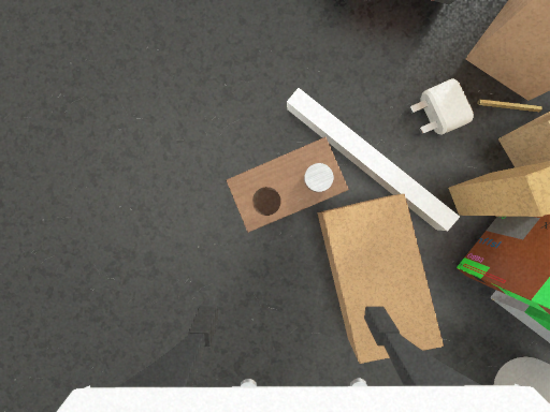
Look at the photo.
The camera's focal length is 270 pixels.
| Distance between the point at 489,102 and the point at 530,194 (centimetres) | 13 centimetres |
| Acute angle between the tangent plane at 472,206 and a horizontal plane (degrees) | 90 degrees |
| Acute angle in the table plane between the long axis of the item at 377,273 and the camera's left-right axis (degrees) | 77 degrees |
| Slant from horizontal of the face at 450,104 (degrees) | 0 degrees |
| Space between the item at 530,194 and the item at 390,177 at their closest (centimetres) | 1 centimetre |
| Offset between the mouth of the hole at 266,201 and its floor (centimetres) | 2 centimetres |
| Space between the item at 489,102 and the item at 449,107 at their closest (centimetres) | 2 centimetres |
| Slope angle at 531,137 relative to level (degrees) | 90 degrees |
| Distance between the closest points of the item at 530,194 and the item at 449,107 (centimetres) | 5 centimetres |
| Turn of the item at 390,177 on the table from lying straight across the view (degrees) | 40 degrees |
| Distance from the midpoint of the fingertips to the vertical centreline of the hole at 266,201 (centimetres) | 6 centimetres |
